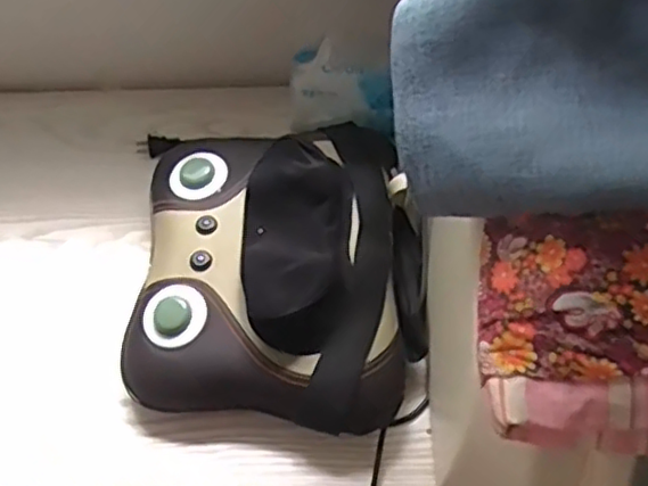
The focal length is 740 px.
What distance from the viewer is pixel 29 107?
3.218 feet

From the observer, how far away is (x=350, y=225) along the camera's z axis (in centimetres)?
72.9

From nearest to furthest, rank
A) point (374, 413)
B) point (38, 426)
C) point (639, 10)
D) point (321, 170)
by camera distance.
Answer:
point (639, 10) < point (374, 413) < point (321, 170) < point (38, 426)

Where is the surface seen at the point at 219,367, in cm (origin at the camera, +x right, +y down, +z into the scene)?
(-9.5, 11.2, 66.7)

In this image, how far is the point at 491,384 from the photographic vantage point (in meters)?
0.474

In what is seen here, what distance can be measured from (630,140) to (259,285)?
338 mm

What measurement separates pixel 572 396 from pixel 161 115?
0.673m

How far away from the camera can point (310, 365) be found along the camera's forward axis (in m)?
0.657

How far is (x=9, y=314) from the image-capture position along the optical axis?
832 millimetres

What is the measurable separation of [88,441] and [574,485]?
0.555 meters

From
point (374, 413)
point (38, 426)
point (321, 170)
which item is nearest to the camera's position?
point (374, 413)

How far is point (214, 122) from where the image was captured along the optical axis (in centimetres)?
93.3

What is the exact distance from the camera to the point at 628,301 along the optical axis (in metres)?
0.453

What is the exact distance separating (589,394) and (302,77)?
56.8 cm

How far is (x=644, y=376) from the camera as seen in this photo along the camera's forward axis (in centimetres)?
45.4

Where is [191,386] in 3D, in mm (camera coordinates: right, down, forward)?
(-121, 132, 677)

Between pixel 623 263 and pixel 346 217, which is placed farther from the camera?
pixel 346 217

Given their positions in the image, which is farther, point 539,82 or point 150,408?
point 150,408

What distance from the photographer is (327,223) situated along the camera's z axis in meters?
0.706

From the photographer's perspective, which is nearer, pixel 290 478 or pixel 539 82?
pixel 539 82

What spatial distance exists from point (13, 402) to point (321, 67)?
532 mm

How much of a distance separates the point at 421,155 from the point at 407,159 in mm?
13

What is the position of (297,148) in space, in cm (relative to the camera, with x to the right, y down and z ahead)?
(-2.6, -9.5, 74.3)
